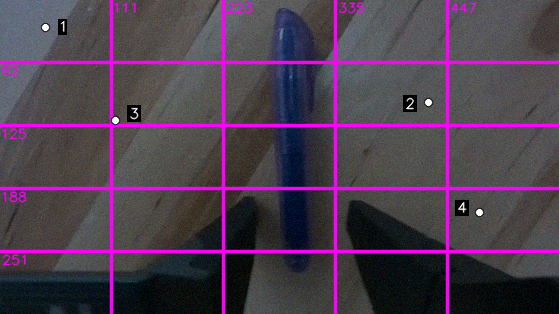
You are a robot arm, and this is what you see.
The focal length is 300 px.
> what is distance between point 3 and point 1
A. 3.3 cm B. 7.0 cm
A. 3.3 cm
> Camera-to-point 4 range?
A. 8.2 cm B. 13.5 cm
A. 8.2 cm
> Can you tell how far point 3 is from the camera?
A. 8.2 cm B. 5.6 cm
A. 8.2 cm
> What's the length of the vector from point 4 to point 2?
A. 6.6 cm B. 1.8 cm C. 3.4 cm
C. 3.4 cm
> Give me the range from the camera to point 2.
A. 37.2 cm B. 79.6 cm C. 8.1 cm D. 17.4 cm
C. 8.1 cm
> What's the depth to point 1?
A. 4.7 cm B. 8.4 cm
B. 8.4 cm
